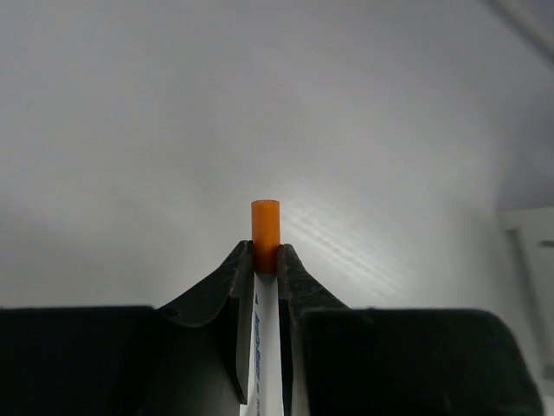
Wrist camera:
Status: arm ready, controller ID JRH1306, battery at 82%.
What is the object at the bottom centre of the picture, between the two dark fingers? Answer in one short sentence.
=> It is a slim pen-like stick with an orange end and a white body.
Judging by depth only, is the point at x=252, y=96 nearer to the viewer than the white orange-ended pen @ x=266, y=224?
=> Nope.
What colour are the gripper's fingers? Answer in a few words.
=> Black or very dark
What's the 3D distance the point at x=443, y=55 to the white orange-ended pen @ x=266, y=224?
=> About 30.9 cm.
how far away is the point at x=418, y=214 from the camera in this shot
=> About 31.5 cm.
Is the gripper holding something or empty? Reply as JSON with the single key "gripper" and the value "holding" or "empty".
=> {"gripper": "holding"}
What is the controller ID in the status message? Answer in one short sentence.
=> The controller ID is JRH1306.
